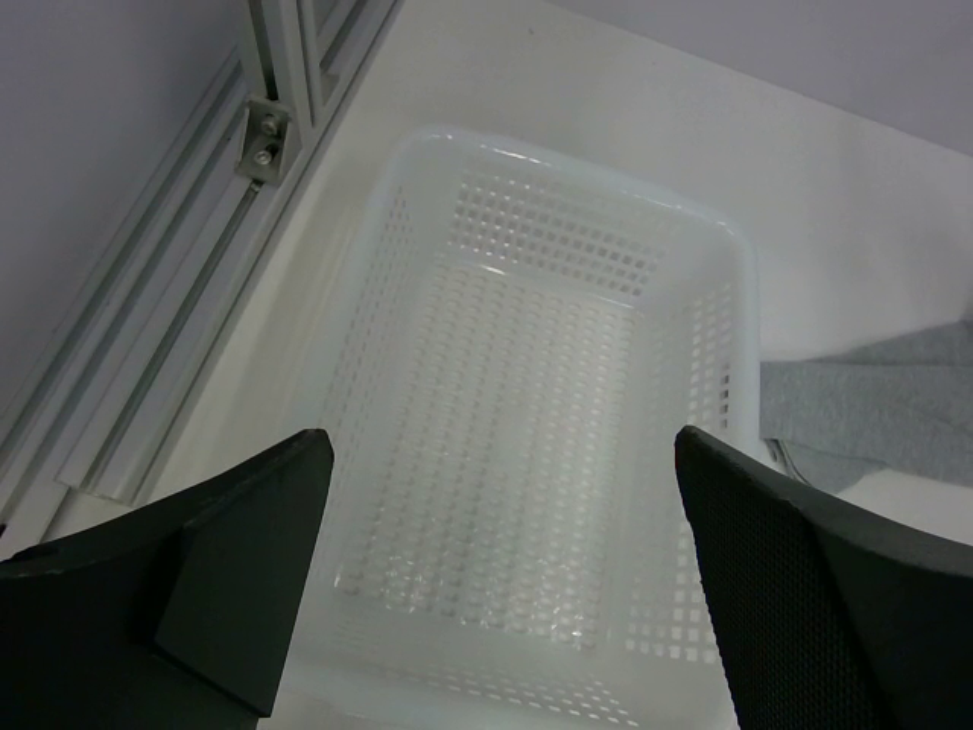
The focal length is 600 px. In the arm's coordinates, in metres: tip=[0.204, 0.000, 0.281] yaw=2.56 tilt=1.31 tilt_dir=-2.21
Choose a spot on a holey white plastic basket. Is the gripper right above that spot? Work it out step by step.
Holey white plastic basket: at (541, 312)
Where the gripper would land: (416, 561)
Error right in the image ~ 0.088 m
Error up in the image ~ 0.191 m
Image right, in the arm's axes = (cos(yaw), sin(yaw)) = (cos(2.56), sin(2.56)) = (-0.836, 0.549)
Image up, in the arm's axes = (-sin(yaw), cos(yaw)) = (-0.549, -0.836)
Move = error right * image right + error up * image up = 0.088 * (-0.836, 0.549) + 0.191 * (-0.549, -0.836) = (-0.178, -0.111) m
New position = tip + move = (0.204, 0.000) + (-0.178, -0.111) = (0.026, -0.111) m
Distance to move = sqrt((-0.178)**2 + (-0.111)**2) = 0.210 m
Lined up (within 0.02 m)? 0.210 >= 0.02, so no
